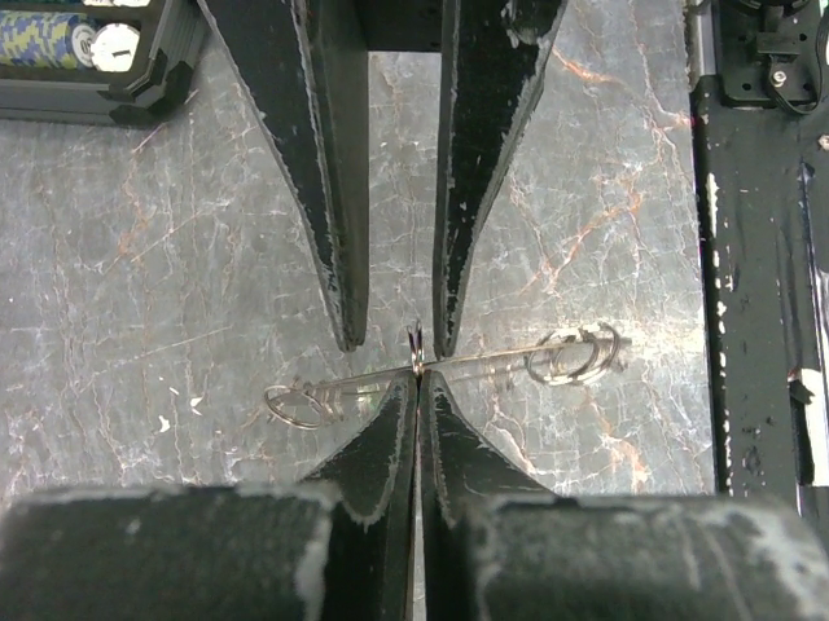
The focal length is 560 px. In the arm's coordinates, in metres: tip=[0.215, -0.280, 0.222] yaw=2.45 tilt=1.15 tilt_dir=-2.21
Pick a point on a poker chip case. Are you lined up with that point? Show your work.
Poker chip case: at (18, 76)
Spot straight below the gripper: (462, 429)
Gap right in the image ≈ -0.295 m
Gap up in the image ≈ 0.237 m
Image right, in the arm's axes = (cos(yaw), sin(yaw)) = (cos(2.45), sin(2.45)) = (-0.770, 0.638)
Image up, in the arm's axes = (-sin(yaw), cos(yaw)) = (-0.638, -0.770)
Move = gap right × image right + gap up × image up = -0.295 × (-0.770, 0.638) + 0.237 × (-0.638, -0.770) = (0.076, -0.371) m
Goal = tip + move = (0.215, -0.280) + (0.076, -0.371) = (0.291, -0.651) m
Distance to move = √(0.076² + (-0.371)²) = 0.379 m
Lined up (within 0.02 m)? 0.379 ≥ 0.02, so no
